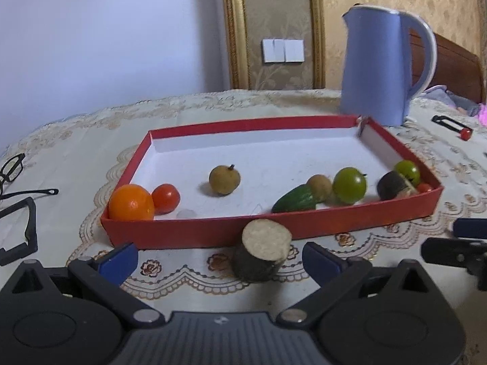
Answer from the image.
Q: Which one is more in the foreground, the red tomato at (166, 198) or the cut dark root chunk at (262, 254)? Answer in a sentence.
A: In this photo, of the red tomato at (166, 198) and the cut dark root chunk at (262, 254), the one closer to the camera is the cut dark root chunk.
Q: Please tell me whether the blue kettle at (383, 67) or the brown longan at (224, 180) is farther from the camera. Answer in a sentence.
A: Of the pair the blue kettle at (383, 67) and the brown longan at (224, 180), the one farther out is the blue kettle.
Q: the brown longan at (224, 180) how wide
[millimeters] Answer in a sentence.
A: The span of the brown longan at (224, 180) from edge to edge is 30 mm.
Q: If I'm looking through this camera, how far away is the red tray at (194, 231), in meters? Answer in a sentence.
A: Measured from the camera, the red tray at (194, 231) is 0.177 m away.
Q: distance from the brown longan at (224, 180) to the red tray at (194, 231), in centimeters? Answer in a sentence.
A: Measured point to point, the brown longan at (224, 180) and the red tray at (194, 231) are 7.0 cm apart.
